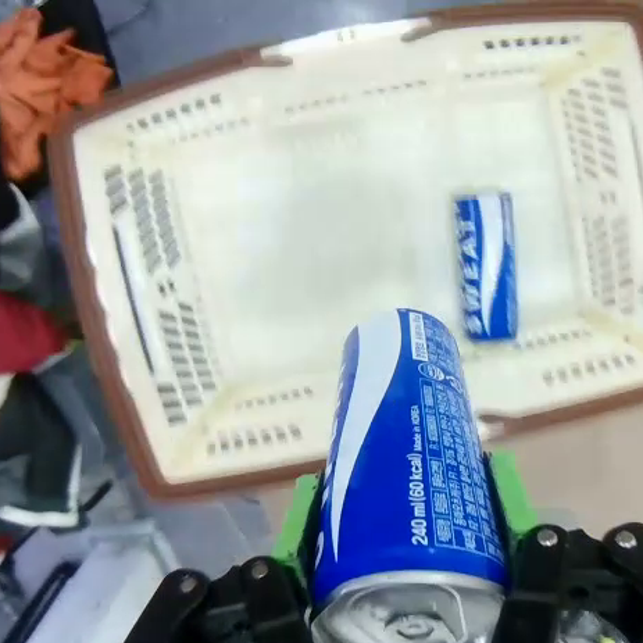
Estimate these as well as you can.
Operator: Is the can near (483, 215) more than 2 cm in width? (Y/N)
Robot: Y.
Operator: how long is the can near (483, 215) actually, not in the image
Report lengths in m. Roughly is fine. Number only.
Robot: 0.14
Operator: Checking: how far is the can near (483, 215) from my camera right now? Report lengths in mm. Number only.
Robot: 445
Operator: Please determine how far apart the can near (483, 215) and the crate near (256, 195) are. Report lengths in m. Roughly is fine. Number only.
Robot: 0.21
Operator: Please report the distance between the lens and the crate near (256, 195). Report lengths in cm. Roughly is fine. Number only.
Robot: 44
